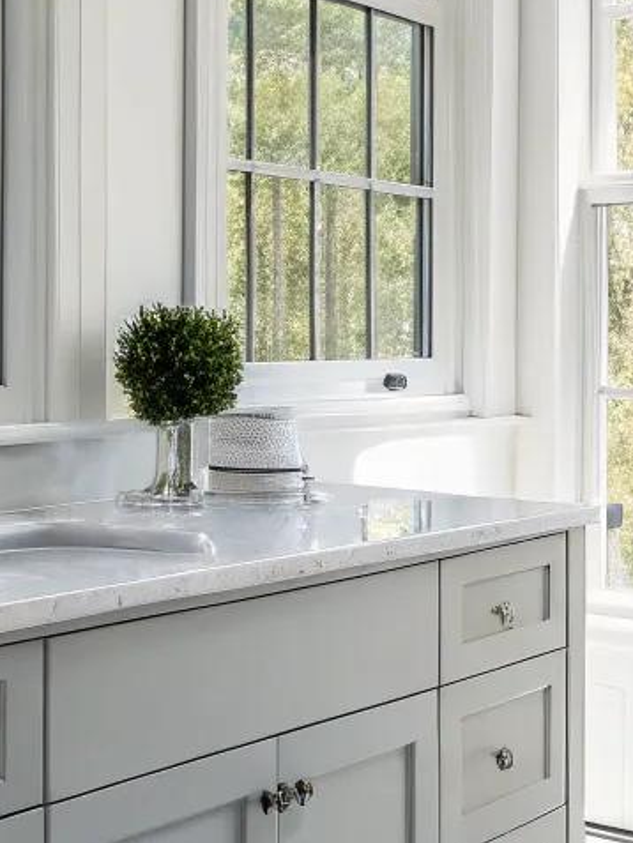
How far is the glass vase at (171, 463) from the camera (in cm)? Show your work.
Endpoints: (163, 422), (163, 511)
Real size ≈ 13.4 cm
Size in the image = 511 - 422 = 89 px
Focal length ≈ 1660 px
Depth = focal length · real size / size in the image = 1660 · 13.4 / 89 = 249.9 cm
